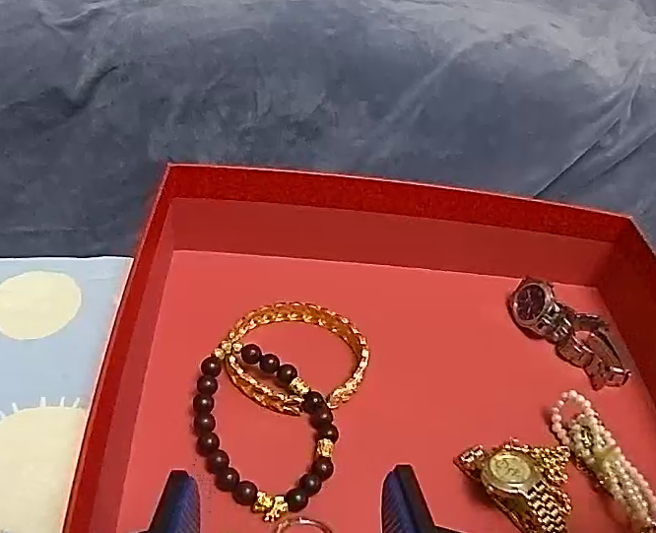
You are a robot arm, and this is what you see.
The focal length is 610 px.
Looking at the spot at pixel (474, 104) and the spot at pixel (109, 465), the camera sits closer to the spot at pixel (109, 465).
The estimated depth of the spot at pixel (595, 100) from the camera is 28.8 inches.
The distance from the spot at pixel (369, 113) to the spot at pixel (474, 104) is 5.1 inches.
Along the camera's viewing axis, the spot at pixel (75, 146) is 27.1 inches out.
